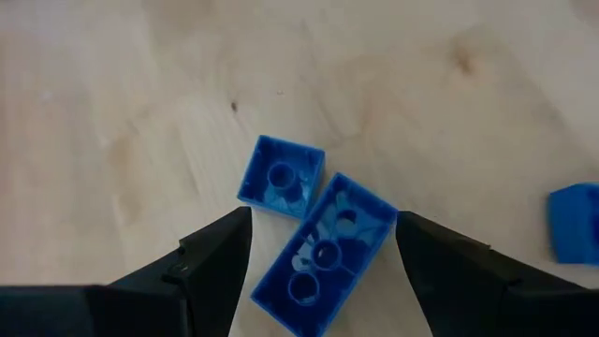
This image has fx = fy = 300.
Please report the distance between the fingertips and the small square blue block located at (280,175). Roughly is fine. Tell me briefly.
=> It's 4 centimeters.
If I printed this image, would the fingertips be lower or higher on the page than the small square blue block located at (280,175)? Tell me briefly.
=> In the image, the fingertips appear lower than the small square blue block located at (280,175).
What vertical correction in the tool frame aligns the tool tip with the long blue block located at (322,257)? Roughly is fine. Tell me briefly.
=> Move 2 centimeters down.
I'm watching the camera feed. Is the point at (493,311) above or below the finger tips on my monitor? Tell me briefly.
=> In the image, the point at (493,311) is below the finger tips.
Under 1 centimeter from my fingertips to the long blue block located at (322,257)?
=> No.
